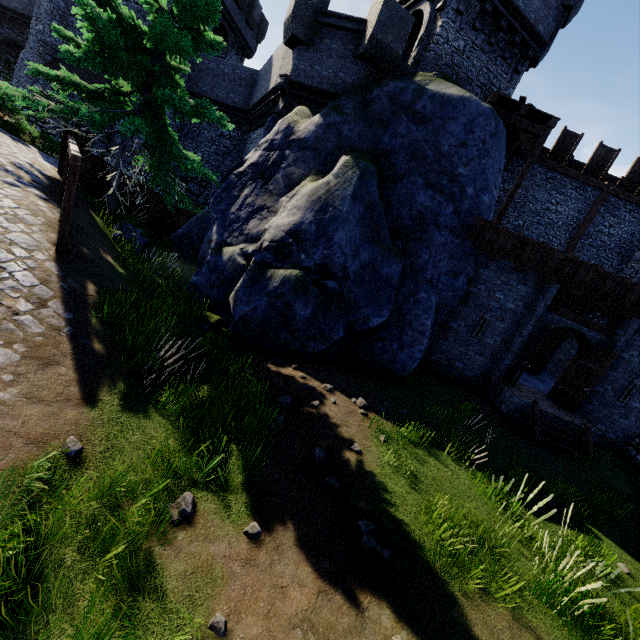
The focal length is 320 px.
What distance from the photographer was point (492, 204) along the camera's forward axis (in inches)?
472

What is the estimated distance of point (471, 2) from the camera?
12695 millimetres

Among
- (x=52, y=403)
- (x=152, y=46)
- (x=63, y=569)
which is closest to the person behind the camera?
(x=63, y=569)

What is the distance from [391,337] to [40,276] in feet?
28.7

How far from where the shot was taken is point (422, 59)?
13297mm

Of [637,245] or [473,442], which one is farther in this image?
[637,245]

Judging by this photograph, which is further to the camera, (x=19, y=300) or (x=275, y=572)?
(x=19, y=300)

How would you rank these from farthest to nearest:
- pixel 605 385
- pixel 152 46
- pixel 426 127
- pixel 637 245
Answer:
pixel 637 245 > pixel 605 385 > pixel 426 127 > pixel 152 46

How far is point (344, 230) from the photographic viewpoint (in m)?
9.26

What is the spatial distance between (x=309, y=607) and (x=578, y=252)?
20.9 m

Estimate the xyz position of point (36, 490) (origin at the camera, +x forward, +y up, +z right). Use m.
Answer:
(3.33, -1.77, -2.95)

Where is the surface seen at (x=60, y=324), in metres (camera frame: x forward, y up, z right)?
(5.25, -0.07, -4.25)

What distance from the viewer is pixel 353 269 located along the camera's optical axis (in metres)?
9.32

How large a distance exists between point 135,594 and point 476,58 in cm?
1934

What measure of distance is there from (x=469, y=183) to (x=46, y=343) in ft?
40.8

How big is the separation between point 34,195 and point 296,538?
9455mm

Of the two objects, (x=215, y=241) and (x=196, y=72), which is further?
(x=196, y=72)

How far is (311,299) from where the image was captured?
901cm

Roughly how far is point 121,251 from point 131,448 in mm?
6554

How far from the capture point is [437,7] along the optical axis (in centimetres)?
1285

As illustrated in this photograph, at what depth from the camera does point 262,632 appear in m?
3.15

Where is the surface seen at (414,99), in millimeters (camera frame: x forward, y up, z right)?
(11609, 8000, 3428)

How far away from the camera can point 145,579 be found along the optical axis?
317cm
